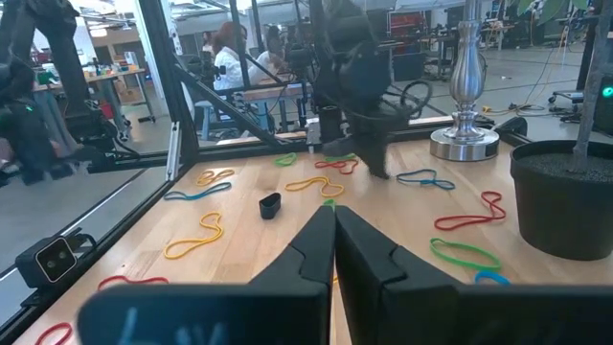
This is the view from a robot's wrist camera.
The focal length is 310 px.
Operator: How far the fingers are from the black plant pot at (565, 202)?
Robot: 0.304 m
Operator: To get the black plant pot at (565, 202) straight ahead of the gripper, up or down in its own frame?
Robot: down
